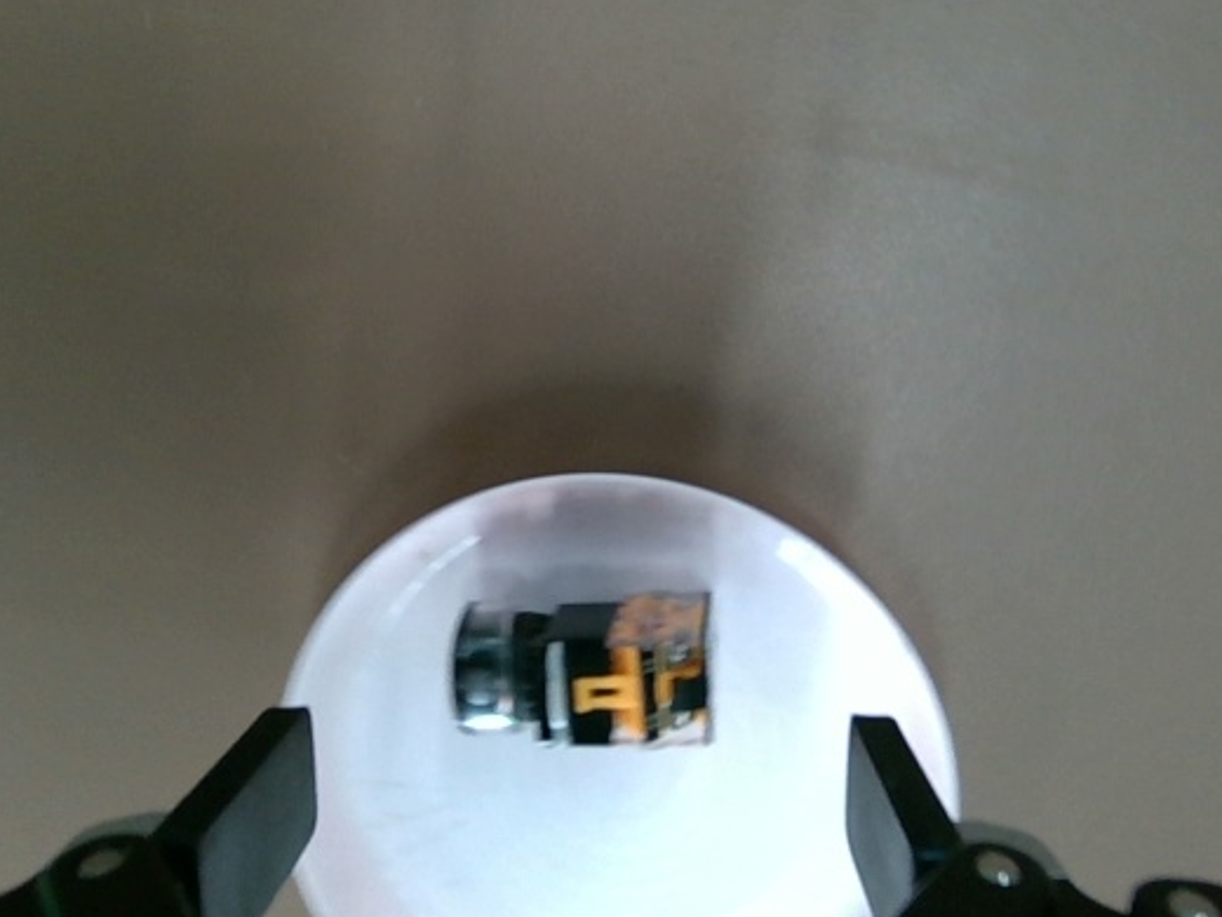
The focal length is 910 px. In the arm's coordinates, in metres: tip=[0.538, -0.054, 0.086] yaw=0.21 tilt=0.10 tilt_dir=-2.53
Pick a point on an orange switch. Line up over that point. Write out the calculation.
Orange switch: at (588, 668)
Going straight down, the gripper lands at: (634, 584)
Error right in the picture: about -0.009 m
Error up in the picture: about -0.013 m
Picture right, in the arm's axes = (cos(yaw), sin(yaw)) = (cos(0.21), sin(0.21)) = (0.978, 0.208)
Picture up, in the arm's axes = (-sin(yaw), cos(yaw)) = (-0.208, 0.978)
Move = error right * picture right + error up * picture up = -0.009 * (0.978, 0.208) + (-0.013) * (-0.208, 0.978) = (-0.006, -0.015) m
Target = tip + move = (0.538, -0.054) + (-0.006, -0.015) = (0.532, -0.069) m
Distance to move = sqrt((-0.006)^2 + (-0.015)^2) = 0.016 m
Lined up before the move (within 0.02 m)? 0.016 < 0.02, so yes
